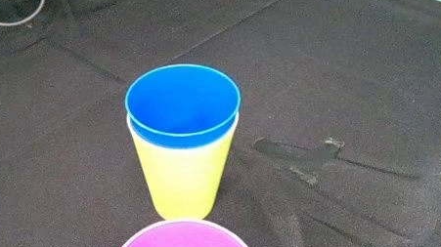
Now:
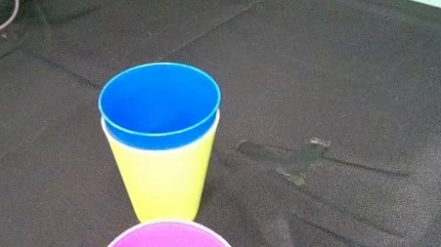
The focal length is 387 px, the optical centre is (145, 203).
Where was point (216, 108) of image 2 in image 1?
[236, 111]
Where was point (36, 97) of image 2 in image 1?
[60, 88]
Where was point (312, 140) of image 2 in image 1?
[326, 140]
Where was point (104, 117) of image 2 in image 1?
[129, 115]
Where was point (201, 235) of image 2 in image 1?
[218, 234]
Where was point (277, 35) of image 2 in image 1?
[297, 33]
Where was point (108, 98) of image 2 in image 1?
[134, 97]
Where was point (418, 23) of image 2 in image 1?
[440, 24]
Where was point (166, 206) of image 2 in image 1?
[184, 200]
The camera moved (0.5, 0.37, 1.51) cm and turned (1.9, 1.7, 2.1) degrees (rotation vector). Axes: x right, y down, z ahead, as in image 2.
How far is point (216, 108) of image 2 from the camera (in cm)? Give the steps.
Match in image 1: (236, 111)
Lens distortion: small
Corrected for the turn = (236, 111) rotated by (-1.9, -1.7, -2.1) degrees = (220, 122)
Shift in y = 122 - 108 = 14 px
Pixels from centre = 122 - 203 = -81 px
Depth = (focal length * move down - pixels from centre * move ahead) / shift = (387 * 0.37 - (-81) * 1.51) / 14 = (143.19 - (-122.31)) / 14 = 265.5 / 14 = 19.0 cm
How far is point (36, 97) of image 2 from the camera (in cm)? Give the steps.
Match in image 1: (60, 88)
Lens distortion: small
Corrected for the turn = (60, 88) rotated by (-1.9, -1.7, -2.1) degrees = (45, 104)
Shift in x = 45 - 36 = 9 px, too small to triangulate
Depth ≈ 37.2 cm
